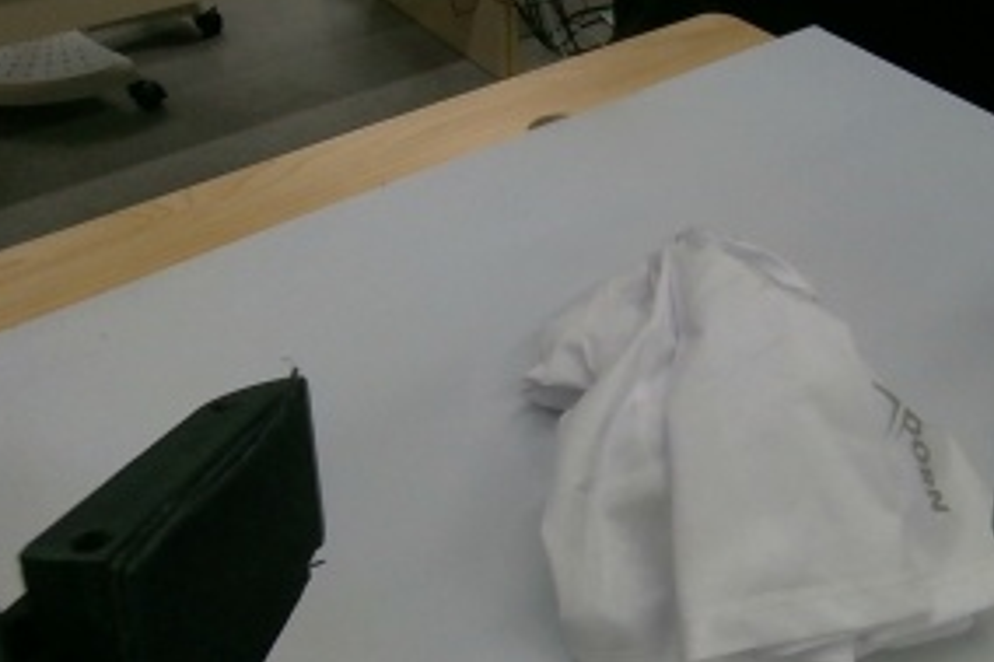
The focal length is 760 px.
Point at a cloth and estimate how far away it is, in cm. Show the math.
Pixel: (771, 544)
Opposite edges: (549, 557), (899, 396)
Apparent size = sqrt((899 - 549)**2 + (557 - 396)**2) = 385 px
Real size ~ 13.3 cm
Depth = focal length * real size / apparent size = 760 * 13.3 / 385 = 26.3 cm
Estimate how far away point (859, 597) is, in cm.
23.9
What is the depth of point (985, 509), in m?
0.273
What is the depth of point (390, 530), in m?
0.300
